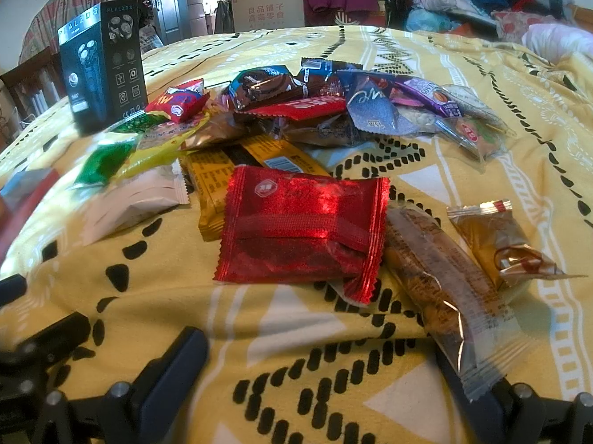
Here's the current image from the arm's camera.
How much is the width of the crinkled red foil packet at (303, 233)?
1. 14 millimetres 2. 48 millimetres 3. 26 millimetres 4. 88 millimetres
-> 2. 48 millimetres
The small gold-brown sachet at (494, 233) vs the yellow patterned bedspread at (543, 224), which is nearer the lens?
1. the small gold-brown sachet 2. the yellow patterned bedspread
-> 1. the small gold-brown sachet
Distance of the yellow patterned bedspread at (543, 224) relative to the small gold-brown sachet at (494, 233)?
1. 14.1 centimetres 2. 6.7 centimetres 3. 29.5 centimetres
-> 2. 6.7 centimetres
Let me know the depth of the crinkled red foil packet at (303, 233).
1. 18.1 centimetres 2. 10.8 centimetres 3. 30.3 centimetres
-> 2. 10.8 centimetres
